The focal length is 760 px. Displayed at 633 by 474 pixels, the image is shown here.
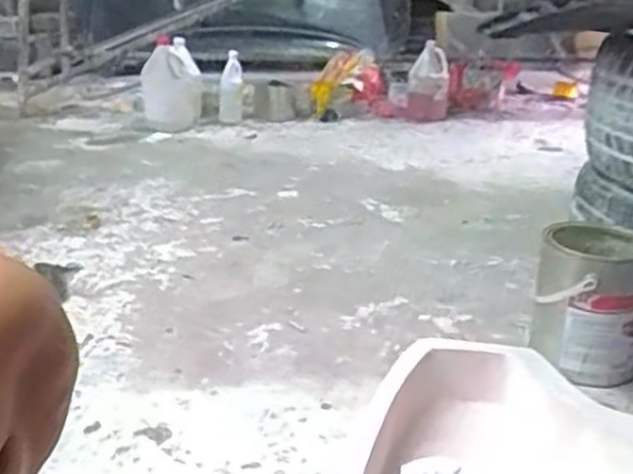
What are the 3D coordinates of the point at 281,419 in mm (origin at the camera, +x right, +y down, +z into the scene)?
(-49, 254, 1059)

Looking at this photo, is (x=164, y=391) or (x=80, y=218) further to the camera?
(x=80, y=218)

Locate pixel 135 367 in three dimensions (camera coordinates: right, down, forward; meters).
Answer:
(-0.277, 0.201, 1.161)

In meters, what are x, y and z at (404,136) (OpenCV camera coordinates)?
(0.316, -0.364, 2.730)

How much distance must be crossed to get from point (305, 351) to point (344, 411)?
192 mm

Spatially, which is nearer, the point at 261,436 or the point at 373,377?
the point at 261,436

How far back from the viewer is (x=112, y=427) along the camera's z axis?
1.013m

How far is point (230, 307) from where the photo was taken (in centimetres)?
137.7

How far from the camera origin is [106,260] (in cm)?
155.6

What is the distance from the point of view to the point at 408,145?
2.681m

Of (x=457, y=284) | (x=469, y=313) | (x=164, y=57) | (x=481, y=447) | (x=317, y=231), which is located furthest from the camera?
(x=164, y=57)

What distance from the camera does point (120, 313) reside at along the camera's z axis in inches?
52.42

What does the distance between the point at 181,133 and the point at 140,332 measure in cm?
155.4

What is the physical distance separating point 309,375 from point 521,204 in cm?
98.2

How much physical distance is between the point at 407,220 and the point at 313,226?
266 mm

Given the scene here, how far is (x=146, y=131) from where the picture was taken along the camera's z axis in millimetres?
2758

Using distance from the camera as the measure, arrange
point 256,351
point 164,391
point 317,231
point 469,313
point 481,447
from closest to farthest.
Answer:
1. point 481,447
2. point 164,391
3. point 256,351
4. point 469,313
5. point 317,231

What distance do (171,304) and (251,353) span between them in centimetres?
22.8

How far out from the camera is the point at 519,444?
923mm

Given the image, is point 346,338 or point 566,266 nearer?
point 566,266

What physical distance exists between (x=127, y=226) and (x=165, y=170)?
0.486 metres

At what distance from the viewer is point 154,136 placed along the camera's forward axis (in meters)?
2.686

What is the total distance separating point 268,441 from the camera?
100.6 centimetres
